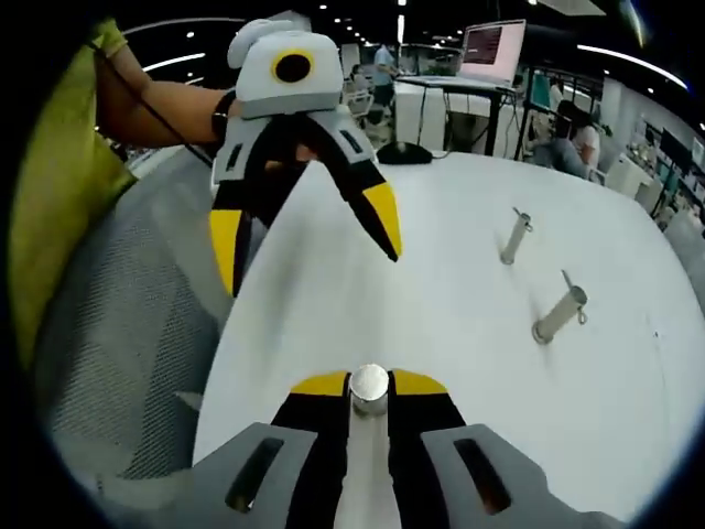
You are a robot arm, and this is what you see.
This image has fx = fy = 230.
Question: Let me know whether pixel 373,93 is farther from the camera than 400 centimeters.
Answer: Nope.

